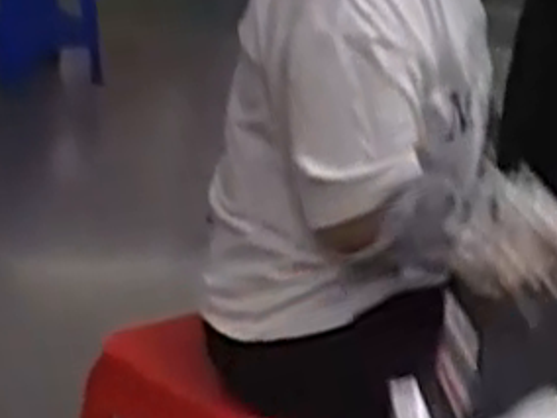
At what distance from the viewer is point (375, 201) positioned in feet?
3.96

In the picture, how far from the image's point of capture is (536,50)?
0.79 m

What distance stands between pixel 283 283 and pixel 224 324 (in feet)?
0.27

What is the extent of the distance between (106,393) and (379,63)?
0.60 metres

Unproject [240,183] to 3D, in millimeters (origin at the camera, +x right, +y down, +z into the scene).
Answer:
(-36, -25, 1305)

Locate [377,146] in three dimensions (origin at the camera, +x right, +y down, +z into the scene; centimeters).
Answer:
(9.3, -5.9, 124.4)

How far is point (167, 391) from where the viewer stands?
5.084 ft

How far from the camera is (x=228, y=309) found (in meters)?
1.37

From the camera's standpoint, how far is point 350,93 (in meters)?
1.18

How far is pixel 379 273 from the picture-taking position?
48.51 inches

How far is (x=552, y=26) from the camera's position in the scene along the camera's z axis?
772mm

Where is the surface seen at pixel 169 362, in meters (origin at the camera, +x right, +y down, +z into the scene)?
(-0.124, 0.177, 1.553)

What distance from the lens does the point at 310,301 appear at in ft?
4.32

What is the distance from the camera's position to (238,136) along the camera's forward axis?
1.30 metres
